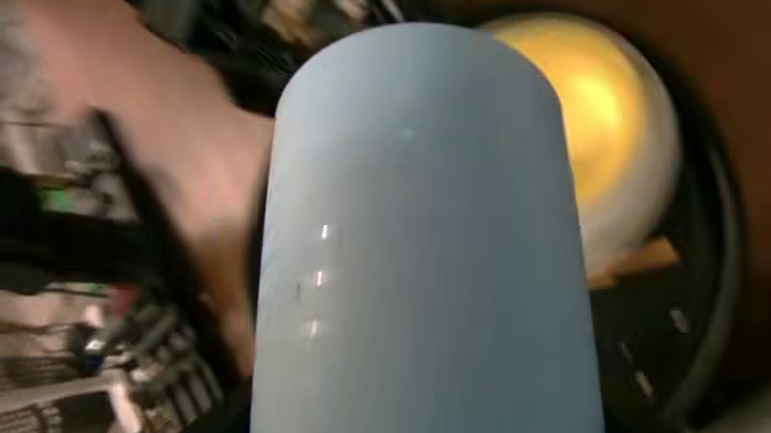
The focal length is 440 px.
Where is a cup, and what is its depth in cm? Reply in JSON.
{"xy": [423, 258], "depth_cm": 6.5}
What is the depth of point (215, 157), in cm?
46.2
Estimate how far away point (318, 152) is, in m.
0.075
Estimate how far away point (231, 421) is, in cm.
8.2
